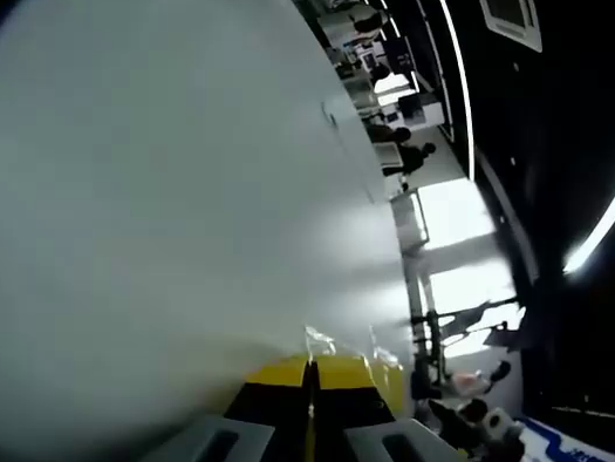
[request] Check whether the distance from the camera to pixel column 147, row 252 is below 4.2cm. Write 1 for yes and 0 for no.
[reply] 0
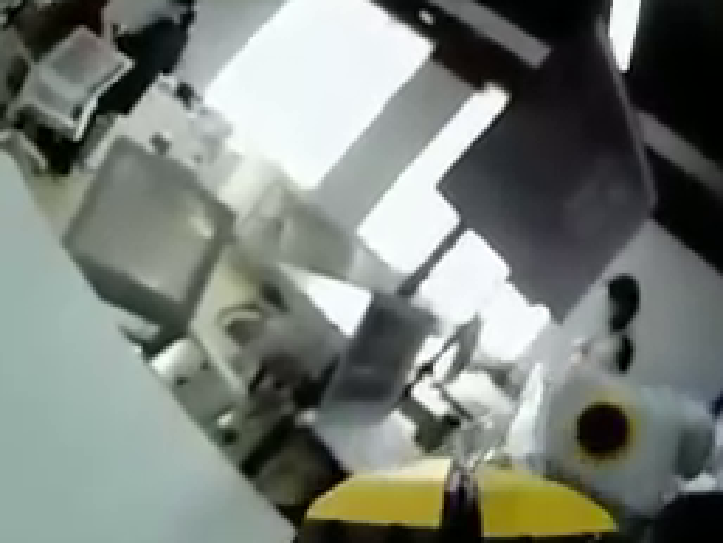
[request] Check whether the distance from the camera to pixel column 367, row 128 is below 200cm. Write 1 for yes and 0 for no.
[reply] 0
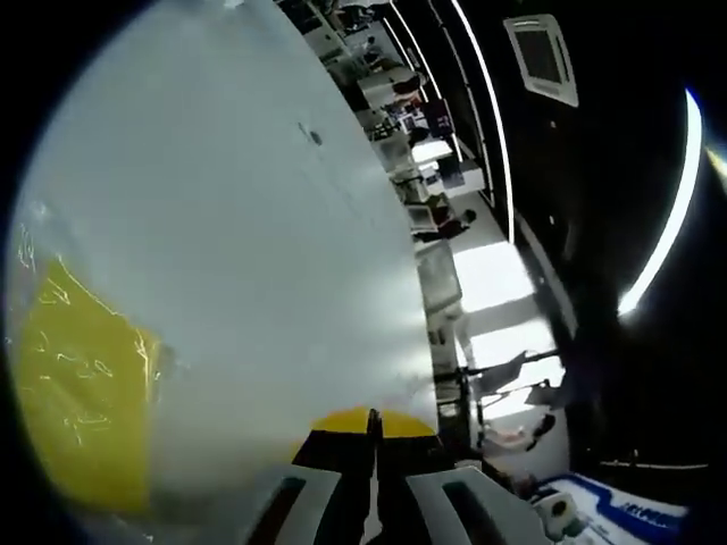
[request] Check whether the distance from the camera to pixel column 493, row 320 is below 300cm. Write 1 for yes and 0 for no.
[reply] 0
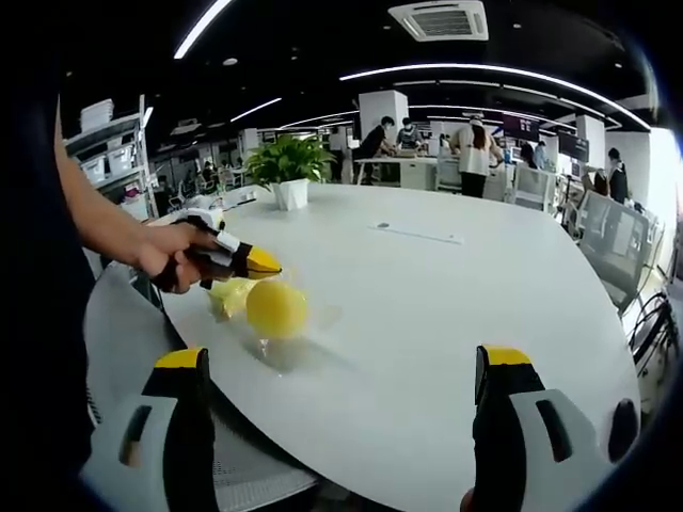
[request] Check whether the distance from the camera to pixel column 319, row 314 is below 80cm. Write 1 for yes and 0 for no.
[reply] 1
